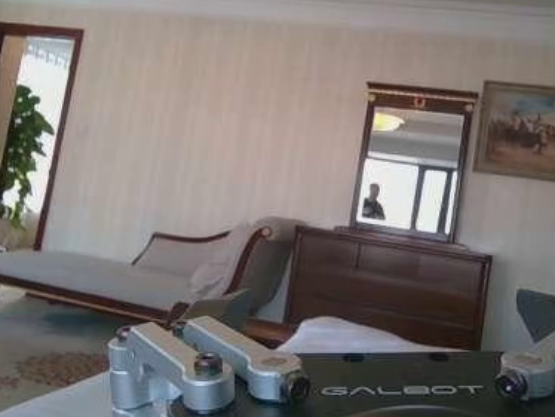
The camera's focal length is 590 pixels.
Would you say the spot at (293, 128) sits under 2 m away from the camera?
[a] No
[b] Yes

[a]

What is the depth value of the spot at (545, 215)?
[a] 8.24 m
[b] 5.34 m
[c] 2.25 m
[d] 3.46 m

[d]

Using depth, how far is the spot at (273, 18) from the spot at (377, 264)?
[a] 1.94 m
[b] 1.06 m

[a]

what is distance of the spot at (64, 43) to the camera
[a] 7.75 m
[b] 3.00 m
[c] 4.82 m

[c]

